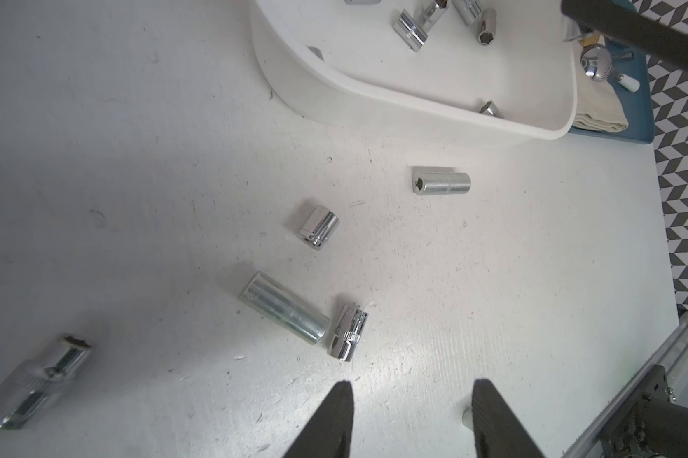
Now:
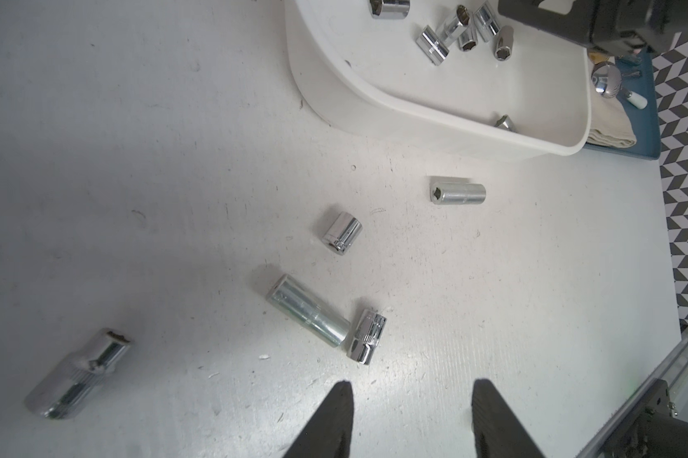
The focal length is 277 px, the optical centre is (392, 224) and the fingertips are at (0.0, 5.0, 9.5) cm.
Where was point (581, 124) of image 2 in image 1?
[567, 107]
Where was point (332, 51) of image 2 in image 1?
[296, 42]
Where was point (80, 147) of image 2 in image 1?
[29, 146]
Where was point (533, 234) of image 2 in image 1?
[523, 222]
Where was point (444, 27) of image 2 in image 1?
[422, 11]
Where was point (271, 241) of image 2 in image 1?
[243, 238]
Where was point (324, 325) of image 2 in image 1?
[300, 322]
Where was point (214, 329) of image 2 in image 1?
[185, 331]
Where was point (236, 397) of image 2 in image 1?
[211, 399]
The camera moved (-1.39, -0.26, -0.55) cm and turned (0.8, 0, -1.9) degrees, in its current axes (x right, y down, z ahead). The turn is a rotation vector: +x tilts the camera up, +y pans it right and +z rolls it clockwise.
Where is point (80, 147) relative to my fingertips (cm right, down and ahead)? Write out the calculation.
Same point in image 1: (29, 146)
Lens distortion: small
Without the rotation = (29, 146) rotated by (-0.8, 0, 1.9) degrees = (33, 138)
Disparity in x = 33 - 80 = -47 px
Pixels from centre = 33 - 392 = -359 px
Depth = (focal length · move right - pixels from centre · move ahead) / disparity = (277 · (-1.39) - (-359) · (-0.55)) / (-47) = (-385.03 - 197.45) / (-47) = -582.48 / (-47) = 12.4 cm
Right of the camera ≈ -14.0 cm
Down from the camera ≈ -3.3 cm
Offset = (right, down, depth) - fingertips = (-14.0, -3.3, 12.4) - (0.0, 5.0, 9.5) = (-14.0, -8.3, 2.9) cm
Would closing now pinch that exact spot? no
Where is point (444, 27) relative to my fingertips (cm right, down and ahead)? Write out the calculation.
Same point in image 1: (422, 11)
Lens distortion: small, but non-square pixels can throw off triangulation
Depth by eye ≈ 24.0 cm
Right of the camera ≈ 4.5 cm
Down from the camera ≈ -16.1 cm
Offset = (right, down, depth) - fingertips = (4.5, -16.1, 24.0) - (0.0, 5.0, 9.5) = (4.5, -21.1, 14.5) cm
Would closing now pinch that exact spot? no
